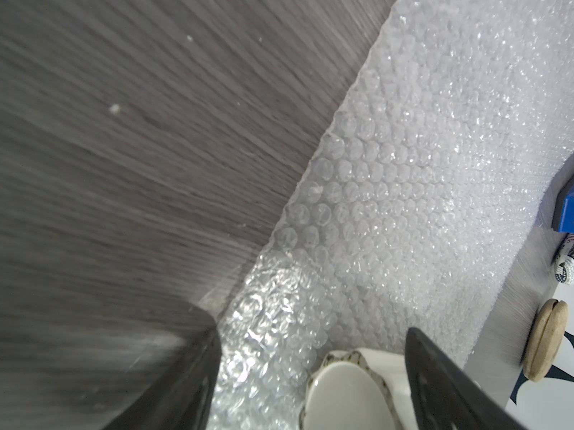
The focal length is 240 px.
1. How much distance separates the camera from the bubble wrap near 423,185?
13.2 centimetres
2. What depth would a depth sensor at the camera report for the spot at 512,316?
34.2 centimetres
3. How far does the spot at 354,244 lie from the point of view of this shot?
12.2 centimetres
4. Does the camera see the spot at 164,241 from a shorter distance than the spot at 355,144? Yes or no?
yes
